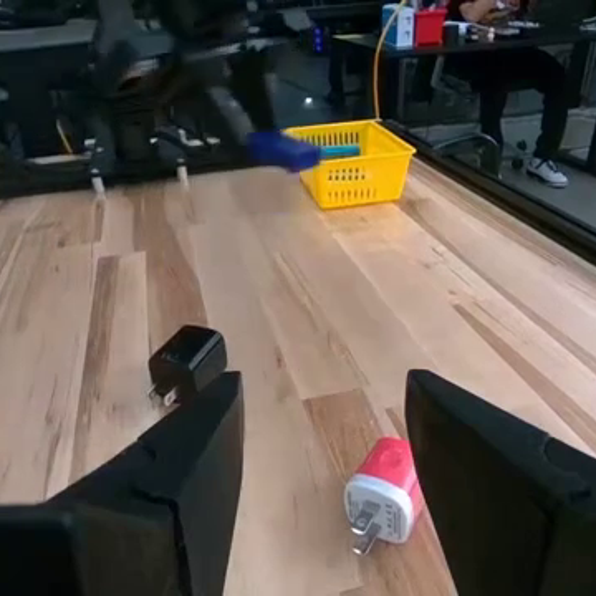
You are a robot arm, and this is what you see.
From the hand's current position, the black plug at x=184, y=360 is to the left.
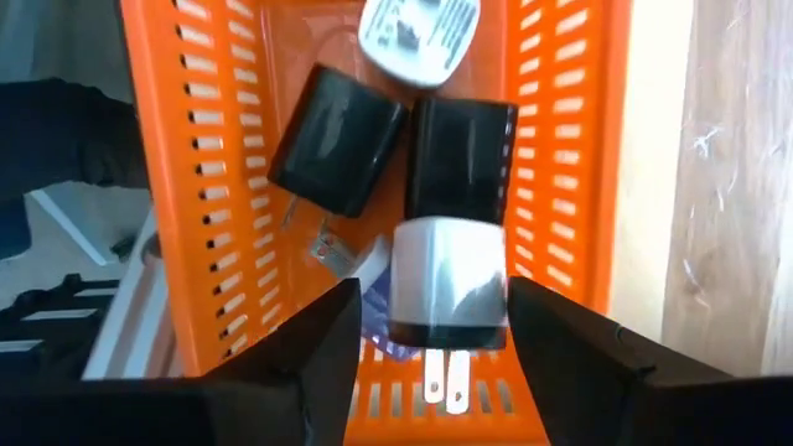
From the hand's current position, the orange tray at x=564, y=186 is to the right.
